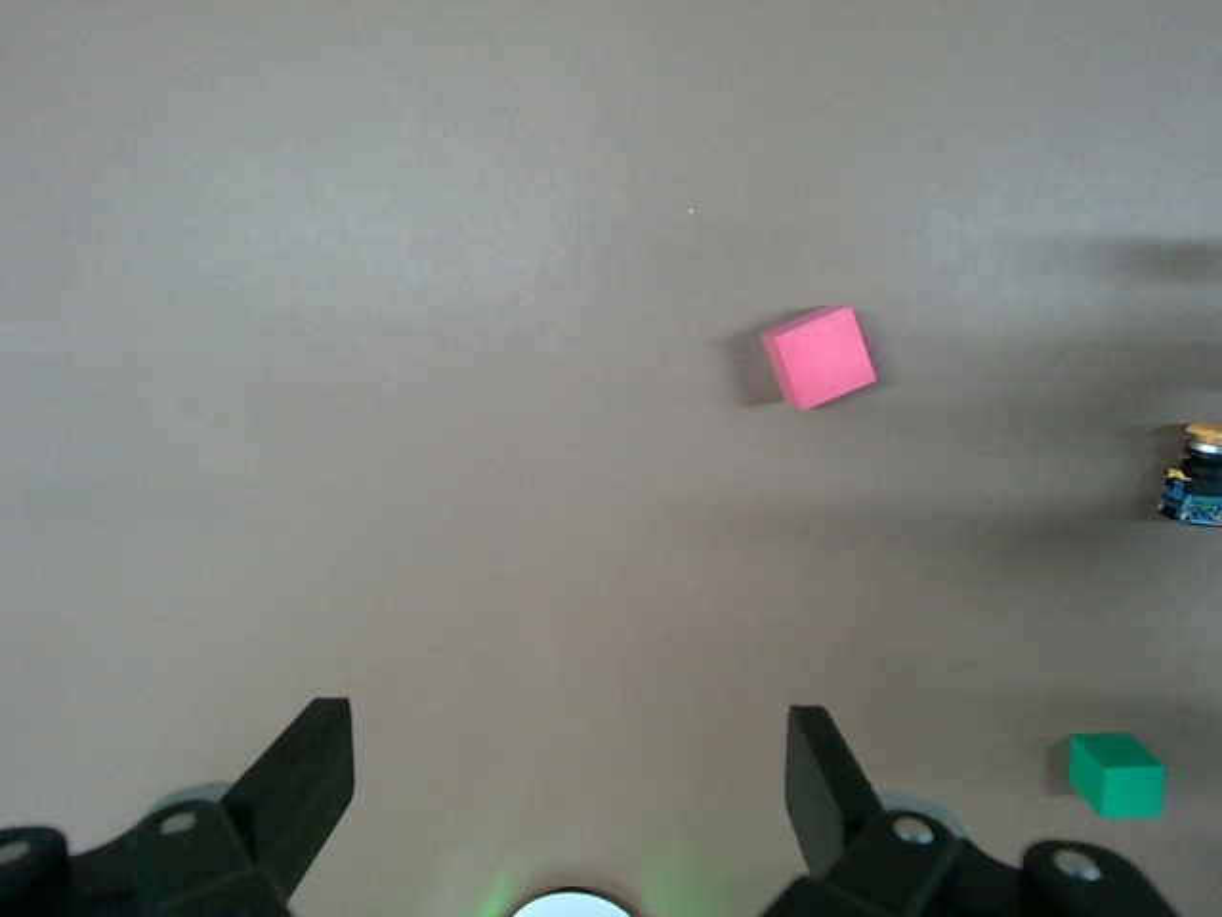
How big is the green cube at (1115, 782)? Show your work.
Physical size ~ 7.2 cm
Edge pixels: (1115, 732), (1115, 818)
Size in pixels = 818 - 732 = 86 px
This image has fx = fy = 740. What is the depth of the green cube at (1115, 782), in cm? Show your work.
Distance from the camera = focal length * physical size / size in pixels = 740 * 7.2 / 86 = 62.0 cm
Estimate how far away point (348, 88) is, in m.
0.566
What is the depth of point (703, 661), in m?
0.660
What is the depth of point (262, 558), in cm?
65.0
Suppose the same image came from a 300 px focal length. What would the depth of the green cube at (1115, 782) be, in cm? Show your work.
Distance from the camera = focal length * physical size / size in pixels = 300 * 7.2 / 86 = 25.1 cm
